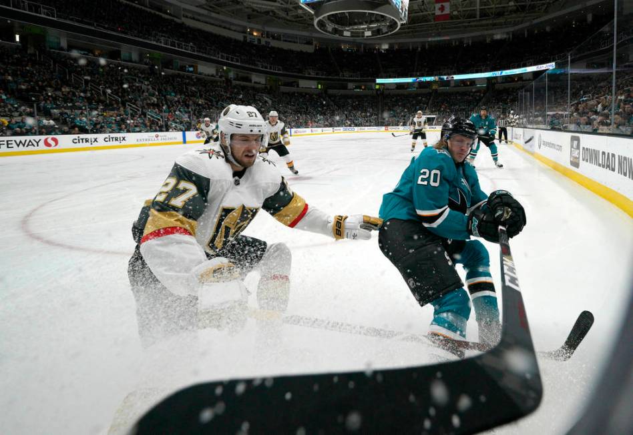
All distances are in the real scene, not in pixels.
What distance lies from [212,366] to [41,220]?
385 cm

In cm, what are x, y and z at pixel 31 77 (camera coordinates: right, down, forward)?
(-1167, -572, 1642)

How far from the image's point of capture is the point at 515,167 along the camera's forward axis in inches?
351

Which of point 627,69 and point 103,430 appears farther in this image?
point 627,69

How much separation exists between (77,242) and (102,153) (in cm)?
1120

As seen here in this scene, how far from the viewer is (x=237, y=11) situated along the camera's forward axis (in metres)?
31.6

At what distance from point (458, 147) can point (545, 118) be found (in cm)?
911

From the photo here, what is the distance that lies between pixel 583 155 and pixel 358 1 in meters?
16.5

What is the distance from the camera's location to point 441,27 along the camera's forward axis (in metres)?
37.0

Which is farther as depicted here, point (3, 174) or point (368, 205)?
point (3, 174)

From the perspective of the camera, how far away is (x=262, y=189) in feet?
6.19

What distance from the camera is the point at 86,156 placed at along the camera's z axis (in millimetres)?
12141

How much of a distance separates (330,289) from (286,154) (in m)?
6.22

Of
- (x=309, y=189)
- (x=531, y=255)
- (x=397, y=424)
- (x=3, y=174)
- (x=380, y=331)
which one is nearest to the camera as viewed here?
(x=397, y=424)

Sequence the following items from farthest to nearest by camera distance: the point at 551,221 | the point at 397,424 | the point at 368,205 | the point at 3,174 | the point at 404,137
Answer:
the point at 404,137
the point at 3,174
the point at 368,205
the point at 551,221
the point at 397,424

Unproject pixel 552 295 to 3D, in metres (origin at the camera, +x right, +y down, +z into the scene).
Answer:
(1.39, 0.46, 2.37)

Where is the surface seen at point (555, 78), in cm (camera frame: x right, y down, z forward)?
(514, -300, 865)

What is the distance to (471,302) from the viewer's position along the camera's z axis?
2.10 m

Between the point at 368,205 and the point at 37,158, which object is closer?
the point at 368,205

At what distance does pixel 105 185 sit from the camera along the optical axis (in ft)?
22.3

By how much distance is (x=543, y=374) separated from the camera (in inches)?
59.7

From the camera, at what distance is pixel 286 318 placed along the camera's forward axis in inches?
75.6

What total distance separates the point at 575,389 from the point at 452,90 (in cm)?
4338
